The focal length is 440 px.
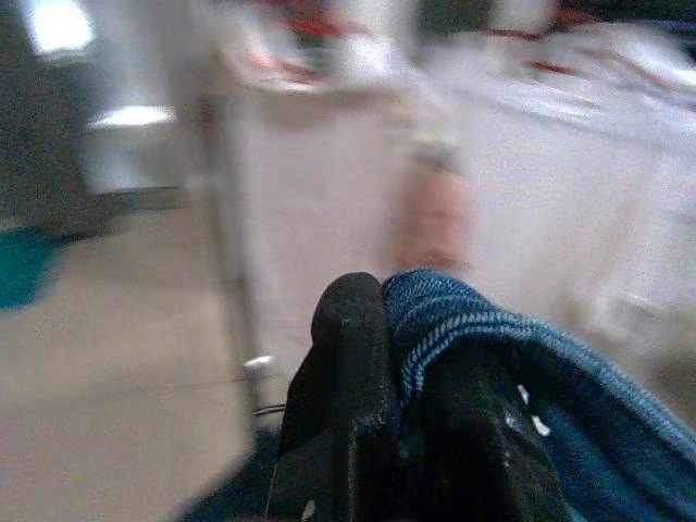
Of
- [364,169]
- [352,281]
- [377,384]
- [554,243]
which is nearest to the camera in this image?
[377,384]

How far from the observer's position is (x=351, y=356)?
0.065m

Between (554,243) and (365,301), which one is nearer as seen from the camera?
(365,301)

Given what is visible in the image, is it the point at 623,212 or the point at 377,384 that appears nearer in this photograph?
the point at 377,384

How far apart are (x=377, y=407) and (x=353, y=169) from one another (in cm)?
39.1

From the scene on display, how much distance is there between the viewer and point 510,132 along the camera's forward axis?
54.0cm

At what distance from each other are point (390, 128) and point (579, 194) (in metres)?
0.293

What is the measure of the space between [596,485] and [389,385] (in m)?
0.046

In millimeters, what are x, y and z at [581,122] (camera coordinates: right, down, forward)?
(264, -161, 502)

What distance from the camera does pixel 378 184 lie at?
0.426 metres

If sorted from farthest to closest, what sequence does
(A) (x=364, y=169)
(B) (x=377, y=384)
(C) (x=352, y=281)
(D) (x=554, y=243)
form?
(D) (x=554, y=243) → (A) (x=364, y=169) → (C) (x=352, y=281) → (B) (x=377, y=384)

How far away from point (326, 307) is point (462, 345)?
0.081 feet

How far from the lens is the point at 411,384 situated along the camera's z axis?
0.209 feet

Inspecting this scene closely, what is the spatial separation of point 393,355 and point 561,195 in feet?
1.841

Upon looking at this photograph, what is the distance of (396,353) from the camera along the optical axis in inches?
2.68

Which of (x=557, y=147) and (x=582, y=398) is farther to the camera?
(x=557, y=147)

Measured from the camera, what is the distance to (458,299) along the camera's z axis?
73 millimetres

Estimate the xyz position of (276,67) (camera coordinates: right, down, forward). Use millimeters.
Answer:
(-69, -180, 406)

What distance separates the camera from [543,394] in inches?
2.88

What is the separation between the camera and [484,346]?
0.066 meters

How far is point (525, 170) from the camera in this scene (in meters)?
0.558

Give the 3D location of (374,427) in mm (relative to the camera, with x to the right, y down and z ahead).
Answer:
(3, 21, 57)
